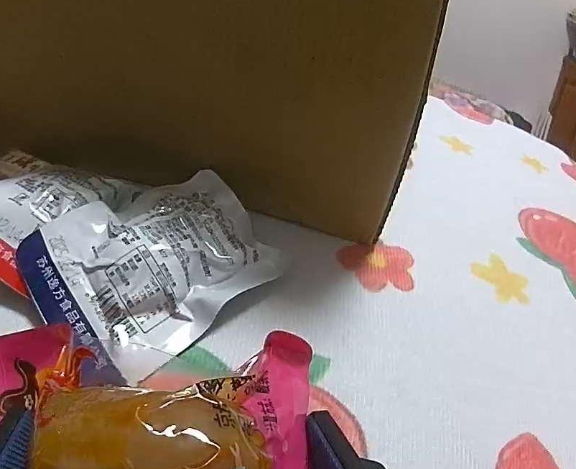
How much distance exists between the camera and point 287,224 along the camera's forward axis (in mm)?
191

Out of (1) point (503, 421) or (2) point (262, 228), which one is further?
(2) point (262, 228)

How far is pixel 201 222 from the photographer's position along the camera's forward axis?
0.155 meters

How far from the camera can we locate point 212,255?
149mm

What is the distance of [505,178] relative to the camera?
269 millimetres

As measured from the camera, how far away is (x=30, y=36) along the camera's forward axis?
0.151 meters

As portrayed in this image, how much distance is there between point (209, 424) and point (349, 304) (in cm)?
9.0

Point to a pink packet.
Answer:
(156, 454)

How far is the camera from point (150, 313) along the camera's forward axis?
0.135 meters

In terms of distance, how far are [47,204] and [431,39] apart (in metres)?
0.145

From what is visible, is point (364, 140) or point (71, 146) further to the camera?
point (71, 146)

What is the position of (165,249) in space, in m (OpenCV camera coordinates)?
(-0.040, 0.005, 0.141)

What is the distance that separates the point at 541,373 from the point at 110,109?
0.209m

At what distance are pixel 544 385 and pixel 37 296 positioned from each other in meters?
0.195

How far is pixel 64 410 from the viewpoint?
8.3 cm

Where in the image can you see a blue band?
(55, 292)

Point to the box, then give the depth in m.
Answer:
(165, 79), 0.157 m

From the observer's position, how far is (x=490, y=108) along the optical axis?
126.1cm

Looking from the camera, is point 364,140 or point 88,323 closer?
point 88,323

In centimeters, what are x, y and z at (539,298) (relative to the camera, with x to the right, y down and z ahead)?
(12.4, 2.4, 18.8)
